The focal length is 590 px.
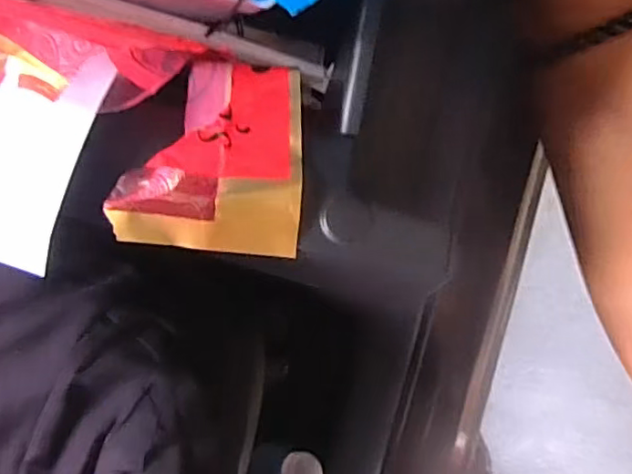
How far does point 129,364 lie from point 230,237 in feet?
0.561

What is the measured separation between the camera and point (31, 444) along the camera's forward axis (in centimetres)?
35.0

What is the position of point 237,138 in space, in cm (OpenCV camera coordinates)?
(-2.8, -3.5, 20.1)

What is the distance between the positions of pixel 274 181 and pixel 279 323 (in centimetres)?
40.0

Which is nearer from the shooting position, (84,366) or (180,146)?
(180,146)

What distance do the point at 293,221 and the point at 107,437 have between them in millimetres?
220

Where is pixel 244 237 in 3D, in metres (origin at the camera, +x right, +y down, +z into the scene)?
(-0.025, -0.001, 0.192)

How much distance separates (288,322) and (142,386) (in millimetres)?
267

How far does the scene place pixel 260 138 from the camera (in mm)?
201

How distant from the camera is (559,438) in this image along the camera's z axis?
97.0cm

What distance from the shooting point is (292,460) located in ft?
1.707

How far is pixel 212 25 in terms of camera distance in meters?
0.251

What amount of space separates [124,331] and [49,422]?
0.080 m

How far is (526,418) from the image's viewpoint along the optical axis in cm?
97.2

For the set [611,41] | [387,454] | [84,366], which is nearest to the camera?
[611,41]

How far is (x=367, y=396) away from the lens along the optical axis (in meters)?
0.542

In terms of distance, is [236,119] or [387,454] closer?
[236,119]

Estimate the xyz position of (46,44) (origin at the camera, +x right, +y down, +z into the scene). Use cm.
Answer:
(-8.2, -5.8, 16.3)

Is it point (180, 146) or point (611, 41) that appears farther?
point (611, 41)

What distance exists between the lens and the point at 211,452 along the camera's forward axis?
34.5 centimetres

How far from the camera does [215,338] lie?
360 millimetres

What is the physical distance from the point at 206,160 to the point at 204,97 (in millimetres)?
30

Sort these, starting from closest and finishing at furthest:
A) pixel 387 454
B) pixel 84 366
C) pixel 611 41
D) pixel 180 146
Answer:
pixel 180 146, pixel 611 41, pixel 84 366, pixel 387 454
